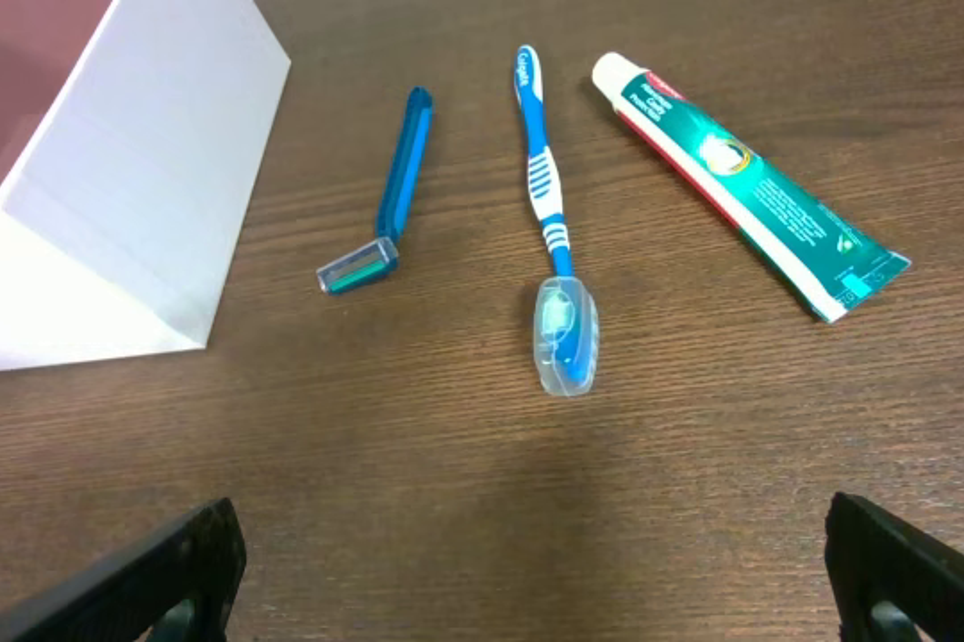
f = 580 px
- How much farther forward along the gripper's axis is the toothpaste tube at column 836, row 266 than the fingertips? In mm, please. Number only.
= 110
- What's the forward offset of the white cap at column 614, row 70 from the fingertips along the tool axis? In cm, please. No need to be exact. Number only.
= 19
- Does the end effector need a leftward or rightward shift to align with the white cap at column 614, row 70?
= right
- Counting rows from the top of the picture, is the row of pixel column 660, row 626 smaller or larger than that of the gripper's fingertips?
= larger
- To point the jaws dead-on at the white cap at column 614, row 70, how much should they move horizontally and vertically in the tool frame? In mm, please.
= right 39, then up 65
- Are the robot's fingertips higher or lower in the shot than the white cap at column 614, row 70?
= lower
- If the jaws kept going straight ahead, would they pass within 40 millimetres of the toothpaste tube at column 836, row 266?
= no
